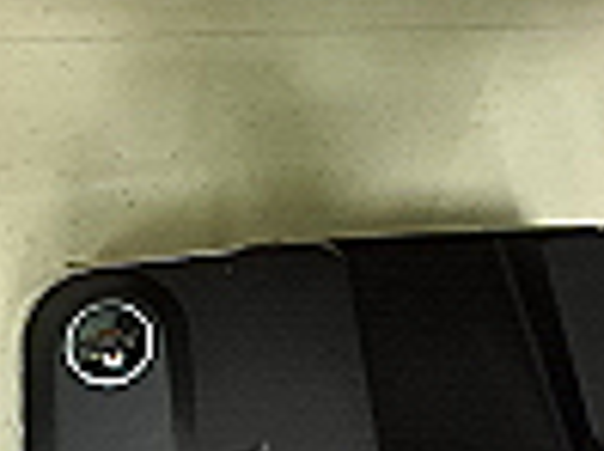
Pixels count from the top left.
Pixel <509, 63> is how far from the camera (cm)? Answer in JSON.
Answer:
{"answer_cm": 90.5}
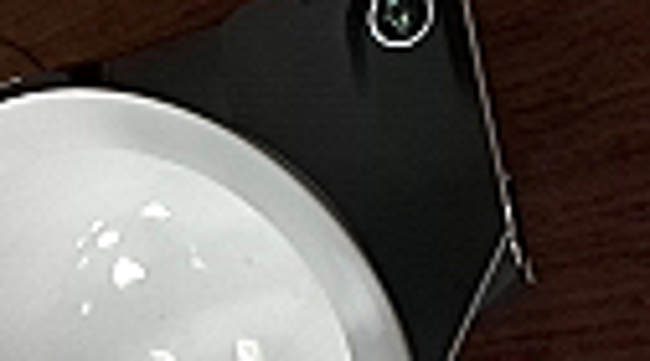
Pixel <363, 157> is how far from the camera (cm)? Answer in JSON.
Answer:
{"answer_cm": 41.4}
